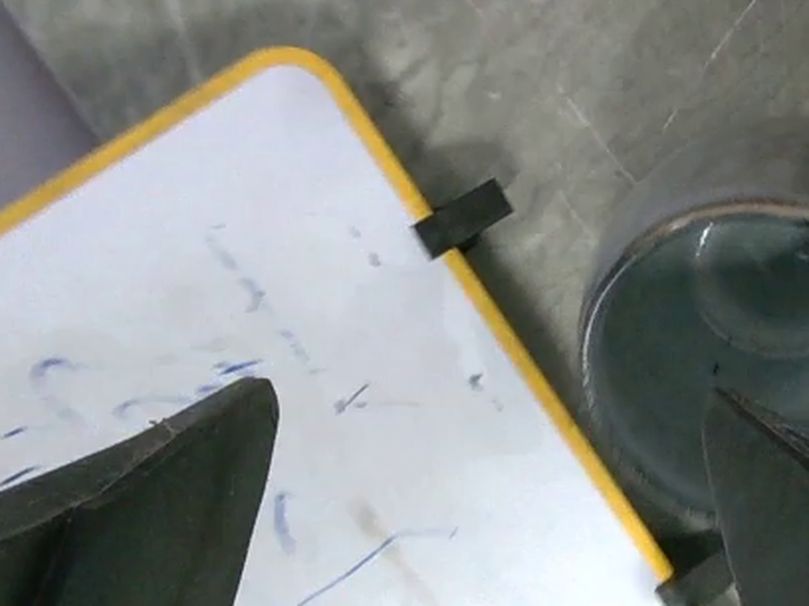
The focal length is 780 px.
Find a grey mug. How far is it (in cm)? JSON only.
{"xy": [788, 266], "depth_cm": 23.7}
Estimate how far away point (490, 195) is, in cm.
25.0
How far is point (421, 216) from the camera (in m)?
0.260
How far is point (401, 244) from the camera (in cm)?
26.0
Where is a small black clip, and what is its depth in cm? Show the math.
Pixel: (466, 216)
Edges: (423, 243), (506, 199)
Size in the image = sqrt((506 - 423)^2 + (243 - 199)^2) = 94 px
Physical size: about 3.0 cm
Depth = focal length * physical size / size in the image = 780 * 3.0 / 94 = 24.9 cm
